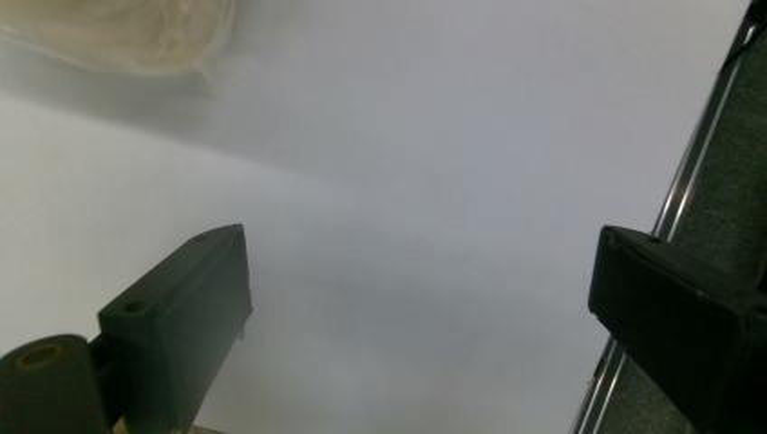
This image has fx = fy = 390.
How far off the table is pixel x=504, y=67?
Its height is 0 mm.
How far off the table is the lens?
The camera is at 276 mm.
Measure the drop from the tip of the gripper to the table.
The tips are 167 mm up.
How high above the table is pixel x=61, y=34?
Its height is 19 mm.
